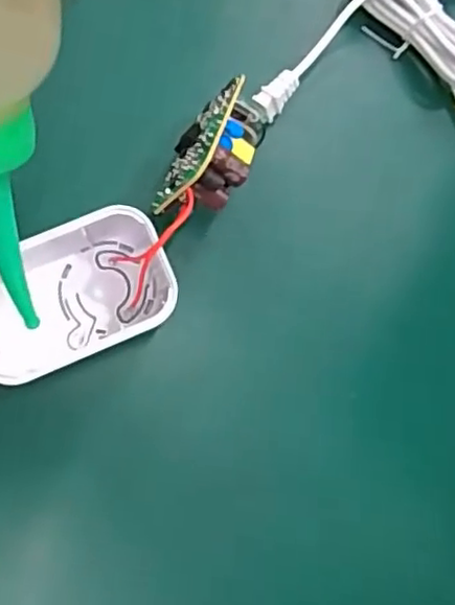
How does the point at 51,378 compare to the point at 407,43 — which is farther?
the point at 51,378

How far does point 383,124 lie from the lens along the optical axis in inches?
12.27

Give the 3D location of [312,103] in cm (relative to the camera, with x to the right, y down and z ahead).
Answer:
(3.8, -8.9, 30.6)

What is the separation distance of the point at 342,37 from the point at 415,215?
0.088 meters

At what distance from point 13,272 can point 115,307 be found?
63 millimetres

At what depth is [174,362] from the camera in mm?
344

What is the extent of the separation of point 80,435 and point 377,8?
241mm

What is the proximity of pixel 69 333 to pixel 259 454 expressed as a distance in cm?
12.0

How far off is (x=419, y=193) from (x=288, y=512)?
0.154 metres

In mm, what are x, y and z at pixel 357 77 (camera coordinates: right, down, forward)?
(59, -103, 310)

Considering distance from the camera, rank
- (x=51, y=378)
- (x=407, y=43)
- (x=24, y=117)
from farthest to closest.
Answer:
(x=51, y=378), (x=407, y=43), (x=24, y=117)

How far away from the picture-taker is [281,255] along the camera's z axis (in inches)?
12.80

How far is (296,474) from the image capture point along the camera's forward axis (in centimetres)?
33.6

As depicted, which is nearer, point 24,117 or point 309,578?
point 24,117

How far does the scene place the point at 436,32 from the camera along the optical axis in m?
0.301

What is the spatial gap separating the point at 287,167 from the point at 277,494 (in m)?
0.148

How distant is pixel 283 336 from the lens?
0.335 metres

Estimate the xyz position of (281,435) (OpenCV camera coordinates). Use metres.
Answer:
(0.024, 0.058, 0.338)

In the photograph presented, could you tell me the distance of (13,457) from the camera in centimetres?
33.7

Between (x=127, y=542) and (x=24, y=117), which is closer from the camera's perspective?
(x=24, y=117)

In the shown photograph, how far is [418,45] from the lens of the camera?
306 millimetres

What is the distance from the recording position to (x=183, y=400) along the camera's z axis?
345 mm

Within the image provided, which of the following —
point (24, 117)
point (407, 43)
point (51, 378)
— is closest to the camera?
point (24, 117)
